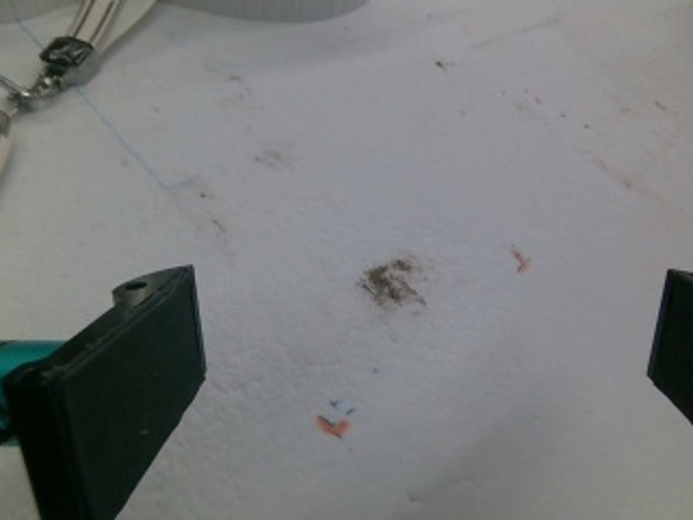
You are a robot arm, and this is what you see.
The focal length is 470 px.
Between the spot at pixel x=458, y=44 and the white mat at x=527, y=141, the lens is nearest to the white mat at x=527, y=141.
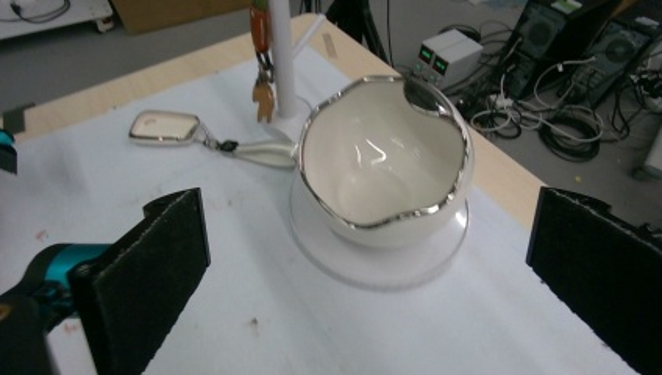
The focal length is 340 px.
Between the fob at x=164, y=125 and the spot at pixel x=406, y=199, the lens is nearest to the spot at pixel x=406, y=199.
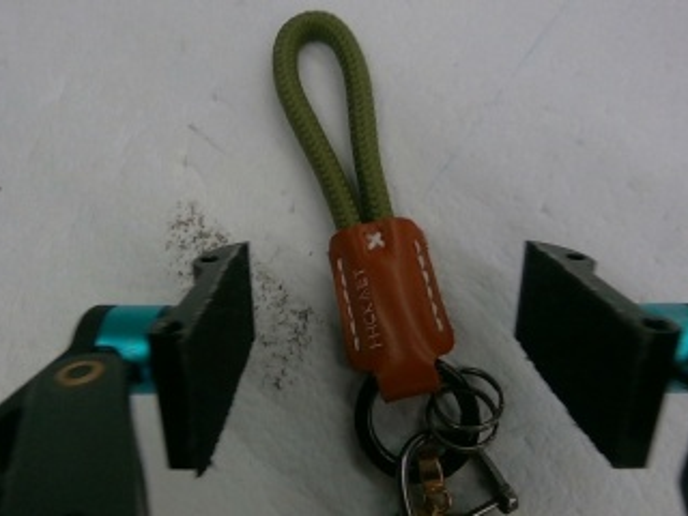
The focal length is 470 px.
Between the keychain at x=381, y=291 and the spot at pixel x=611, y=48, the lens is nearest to the keychain at x=381, y=291.
